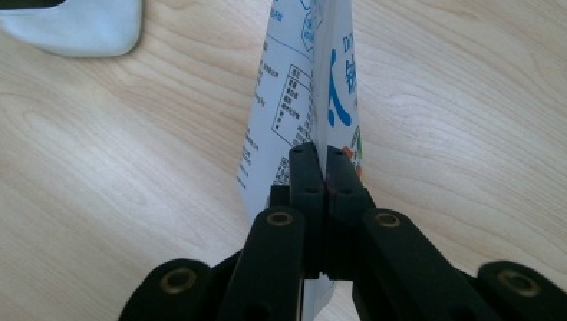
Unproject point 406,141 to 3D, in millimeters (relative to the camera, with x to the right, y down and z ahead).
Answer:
(82, -13, 206)

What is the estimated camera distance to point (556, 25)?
0.671ft

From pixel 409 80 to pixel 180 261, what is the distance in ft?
0.633

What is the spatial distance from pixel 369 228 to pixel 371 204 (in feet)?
0.042

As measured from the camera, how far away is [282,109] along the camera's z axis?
13.2 centimetres

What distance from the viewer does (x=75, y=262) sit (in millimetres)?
209

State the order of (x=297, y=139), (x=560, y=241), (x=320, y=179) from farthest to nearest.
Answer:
(x=560, y=241)
(x=297, y=139)
(x=320, y=179)

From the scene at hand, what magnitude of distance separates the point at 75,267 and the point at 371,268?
21.7 centimetres

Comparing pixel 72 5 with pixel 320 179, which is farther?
pixel 72 5

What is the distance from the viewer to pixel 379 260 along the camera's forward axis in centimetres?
6.4

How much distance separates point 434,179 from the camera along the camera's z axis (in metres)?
0.205

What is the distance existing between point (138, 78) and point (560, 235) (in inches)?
11.84

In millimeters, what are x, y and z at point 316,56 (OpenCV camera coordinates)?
(11, -34, 100)

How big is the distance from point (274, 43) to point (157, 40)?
12.3 cm

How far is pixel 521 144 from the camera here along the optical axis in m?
0.204

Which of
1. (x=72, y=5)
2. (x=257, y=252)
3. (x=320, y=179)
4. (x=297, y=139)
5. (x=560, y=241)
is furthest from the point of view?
(x=560, y=241)

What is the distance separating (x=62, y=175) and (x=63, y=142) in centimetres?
2.2

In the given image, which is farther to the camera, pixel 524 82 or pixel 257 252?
pixel 524 82

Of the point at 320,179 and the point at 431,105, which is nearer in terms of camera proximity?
the point at 320,179

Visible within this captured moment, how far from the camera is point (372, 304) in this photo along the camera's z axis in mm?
70

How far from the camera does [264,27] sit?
0.688 ft

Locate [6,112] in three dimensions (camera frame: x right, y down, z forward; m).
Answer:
(-0.187, -0.033, 0.212)

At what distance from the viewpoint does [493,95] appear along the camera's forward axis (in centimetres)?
20.5
